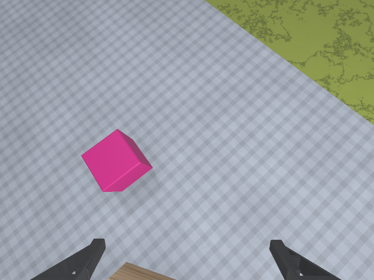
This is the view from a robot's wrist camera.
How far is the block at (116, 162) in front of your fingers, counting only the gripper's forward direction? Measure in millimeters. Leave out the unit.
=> 76
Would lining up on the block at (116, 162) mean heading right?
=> no
